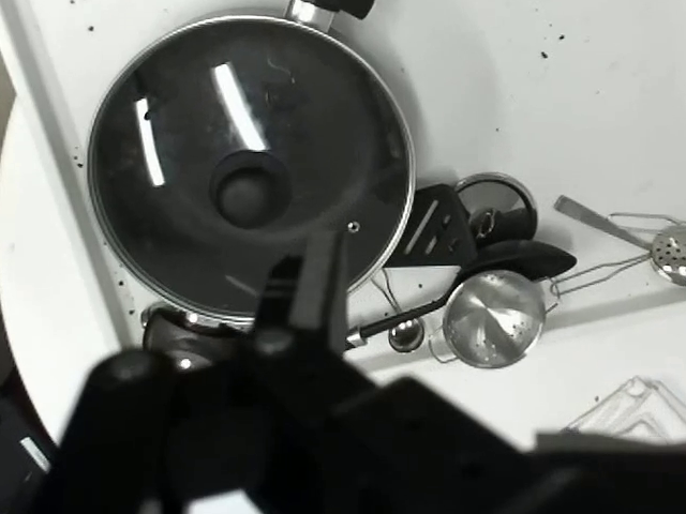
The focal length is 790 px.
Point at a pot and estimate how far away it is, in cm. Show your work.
Pixel: (250, 153)
Opposite edges: (88, 164), (394, 100)
Apparent size = sqrt((394 - 88)^2 + (164 - 100)^2) = 313 px
True size: about 25.0 cm
Distance from the camera = focal length * true size / apparent size = 790 * 25.0 / 313 = 63.1 cm
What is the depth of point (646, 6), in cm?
68.9
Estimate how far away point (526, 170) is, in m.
0.723
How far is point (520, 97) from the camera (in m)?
0.708
